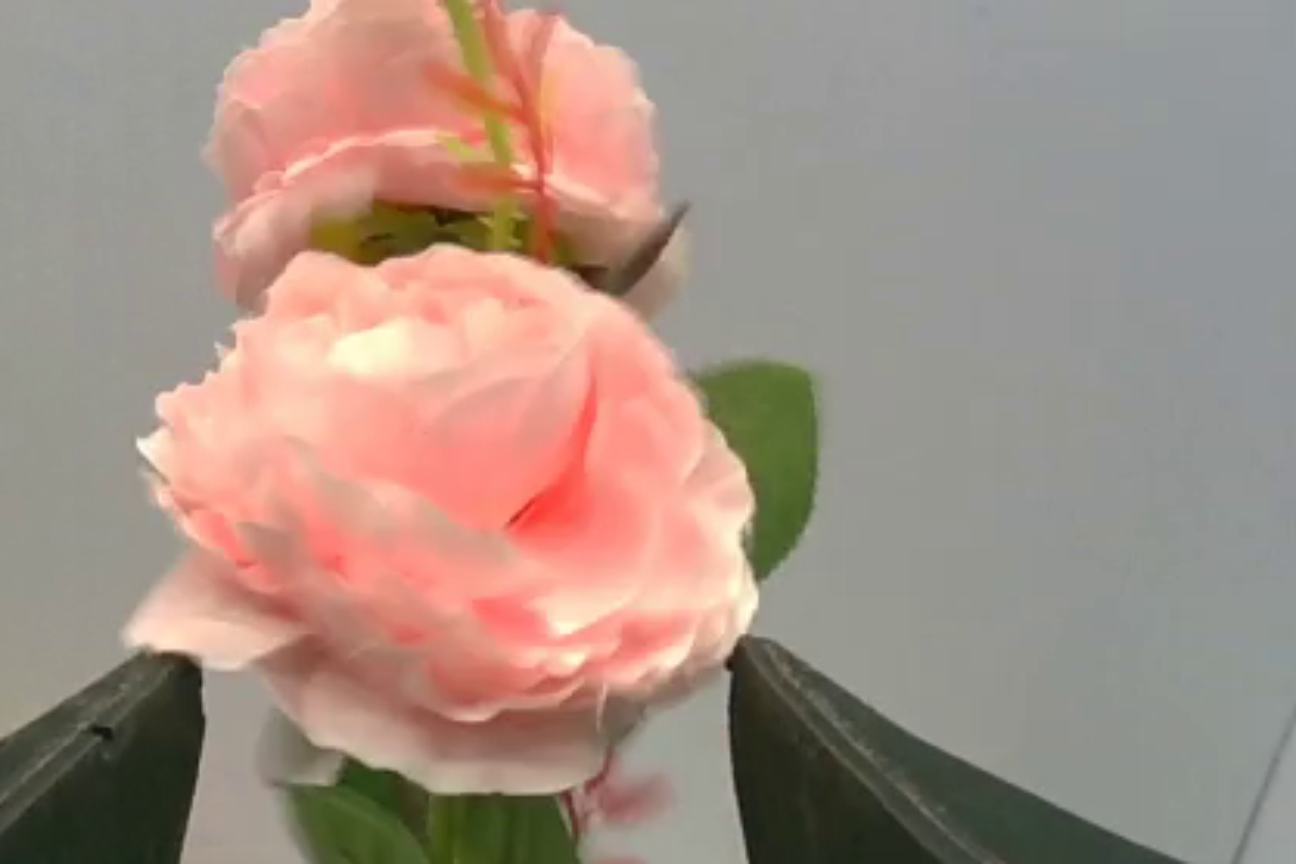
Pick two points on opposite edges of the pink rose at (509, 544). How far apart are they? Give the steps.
Actual size ≈ 6.7 cm
Endpoints: (204, 382), (722, 658)
Size in pixels = √((722 − 204)² + (658 − 382)²) = 587 px
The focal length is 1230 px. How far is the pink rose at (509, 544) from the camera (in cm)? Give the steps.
Depth = focal length × actual size ÷ size in pixels = 1230 × 6.7 ÷ 587 = 14.0 cm
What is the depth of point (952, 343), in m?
0.468
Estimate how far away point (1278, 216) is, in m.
0.434
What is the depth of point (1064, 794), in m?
0.548
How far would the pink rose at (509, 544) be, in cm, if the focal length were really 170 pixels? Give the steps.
Depth = focal length × actual size ÷ size in pixels = 170 × 6.7 ÷ 587 = 1.9 cm
